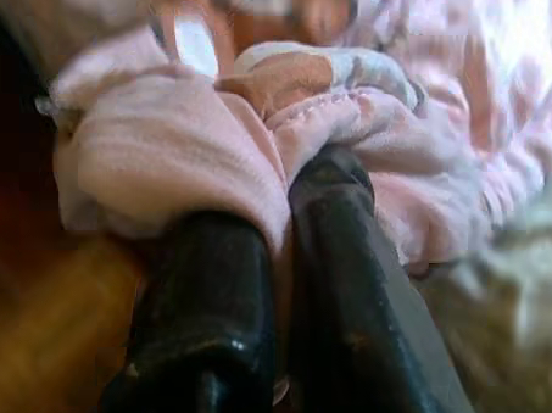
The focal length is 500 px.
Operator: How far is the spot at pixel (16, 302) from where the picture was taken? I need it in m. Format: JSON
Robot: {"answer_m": 0.801}
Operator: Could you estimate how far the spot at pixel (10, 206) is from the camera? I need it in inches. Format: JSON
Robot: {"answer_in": 33.3}
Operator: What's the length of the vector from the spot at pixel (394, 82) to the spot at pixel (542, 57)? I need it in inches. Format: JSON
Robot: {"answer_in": 15.4}
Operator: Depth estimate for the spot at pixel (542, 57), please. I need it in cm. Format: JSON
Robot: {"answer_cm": 44.1}
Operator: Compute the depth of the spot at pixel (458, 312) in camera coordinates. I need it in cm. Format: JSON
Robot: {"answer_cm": 37.6}
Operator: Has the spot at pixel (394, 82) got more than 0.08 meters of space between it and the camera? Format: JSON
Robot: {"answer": true}
